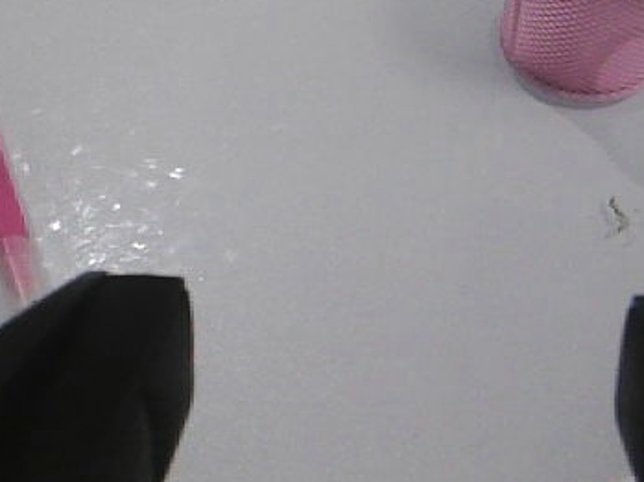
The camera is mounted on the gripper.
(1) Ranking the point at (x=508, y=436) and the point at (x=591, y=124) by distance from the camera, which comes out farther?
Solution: point at (x=591, y=124)
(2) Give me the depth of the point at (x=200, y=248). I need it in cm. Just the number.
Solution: 38.6
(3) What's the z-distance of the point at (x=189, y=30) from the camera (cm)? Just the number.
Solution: 44.9
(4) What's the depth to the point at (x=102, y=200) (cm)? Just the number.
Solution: 40.2
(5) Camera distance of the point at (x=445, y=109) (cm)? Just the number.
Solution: 41.2
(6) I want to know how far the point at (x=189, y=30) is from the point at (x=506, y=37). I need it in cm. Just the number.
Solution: 15.7
